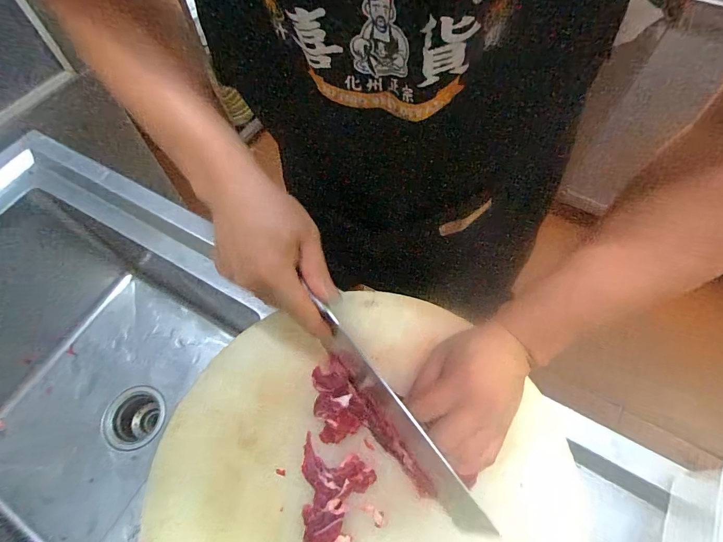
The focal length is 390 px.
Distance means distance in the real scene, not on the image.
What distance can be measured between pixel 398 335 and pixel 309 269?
0.475 ft

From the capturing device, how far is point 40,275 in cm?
66.3

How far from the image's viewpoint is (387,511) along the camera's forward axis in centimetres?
34.7

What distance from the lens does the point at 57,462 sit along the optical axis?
0.64 metres

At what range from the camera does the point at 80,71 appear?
2.197 ft

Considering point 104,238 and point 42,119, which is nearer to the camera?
point 42,119

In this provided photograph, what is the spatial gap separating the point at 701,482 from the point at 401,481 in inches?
10.99

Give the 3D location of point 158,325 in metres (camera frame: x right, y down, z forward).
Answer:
(-0.403, 0.109, 0.767)

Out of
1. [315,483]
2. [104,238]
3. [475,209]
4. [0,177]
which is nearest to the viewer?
[315,483]

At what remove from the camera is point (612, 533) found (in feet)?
1.23

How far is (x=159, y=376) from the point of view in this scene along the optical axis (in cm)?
73.5

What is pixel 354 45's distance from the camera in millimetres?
247

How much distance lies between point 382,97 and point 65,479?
2.522ft

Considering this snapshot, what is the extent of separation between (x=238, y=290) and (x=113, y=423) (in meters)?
0.43

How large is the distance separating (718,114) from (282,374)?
0.41 m

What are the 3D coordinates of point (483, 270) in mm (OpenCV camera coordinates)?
(137, -1, 435)

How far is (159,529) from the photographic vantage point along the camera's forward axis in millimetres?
345

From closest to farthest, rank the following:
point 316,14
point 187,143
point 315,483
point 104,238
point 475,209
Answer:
point 316,14
point 187,143
point 315,483
point 475,209
point 104,238

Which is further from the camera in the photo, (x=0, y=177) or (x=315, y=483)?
(x=0, y=177)

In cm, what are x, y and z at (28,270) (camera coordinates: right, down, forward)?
(-55.0, -0.1, 64.0)

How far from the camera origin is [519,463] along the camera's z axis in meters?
0.36

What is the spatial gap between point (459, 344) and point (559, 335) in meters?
0.09

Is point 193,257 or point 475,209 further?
point 193,257
